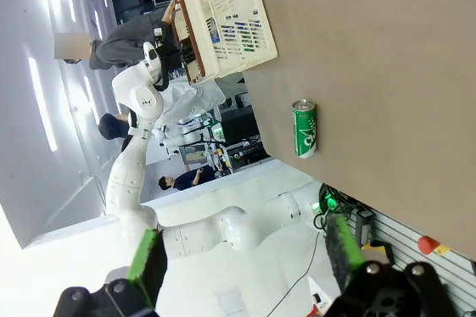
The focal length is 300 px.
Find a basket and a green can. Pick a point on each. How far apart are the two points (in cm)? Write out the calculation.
Basket: at (220, 22), depth ≈ 70.8 cm
Green can: at (305, 113), depth ≈ 64.7 cm
Offset across the image ≈ 30.2 cm
Depth offset = 70.8 − 64.7 = 6.1 cm
Distance = √(offset across the image² + depth offset²) = √(30.2² + 6.1²) = 30.8 cm
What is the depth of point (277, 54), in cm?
76.3
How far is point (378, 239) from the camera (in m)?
0.825
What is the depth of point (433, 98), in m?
0.336
